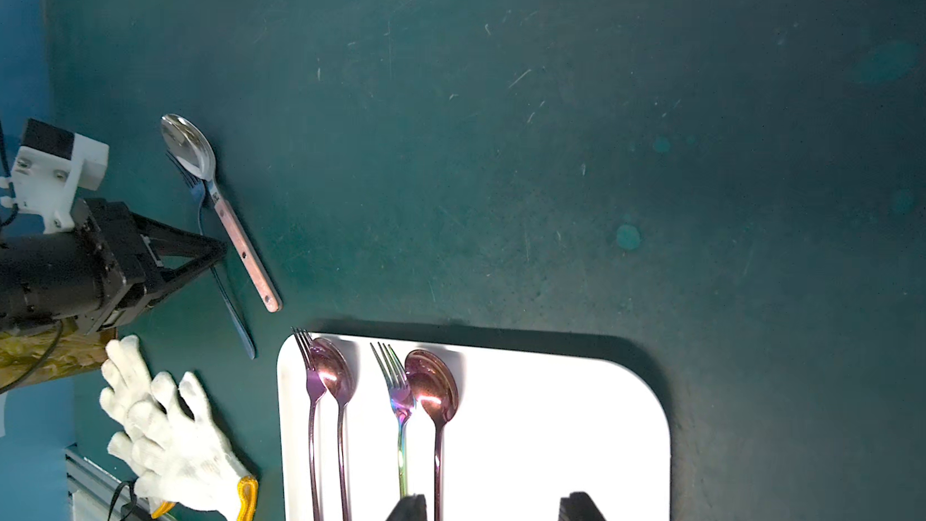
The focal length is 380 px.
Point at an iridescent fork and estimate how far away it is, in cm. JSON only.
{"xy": [402, 401], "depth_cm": 28.1}
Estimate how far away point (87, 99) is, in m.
0.486
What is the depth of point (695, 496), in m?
0.200
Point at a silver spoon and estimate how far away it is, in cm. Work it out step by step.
Location: (182, 136)
Edge pixels: (169, 114), (271, 280)
Size in the image = √((271 − 169)² + (280 − 114)²) = 195 px
Actual size ≈ 18.2 cm
Distance from the camera = focal length × actual size / size in the image = 380 × 18.2 / 195 = 35.5 cm
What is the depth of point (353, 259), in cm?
29.9
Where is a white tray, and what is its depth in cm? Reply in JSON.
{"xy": [558, 427], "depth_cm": 23.0}
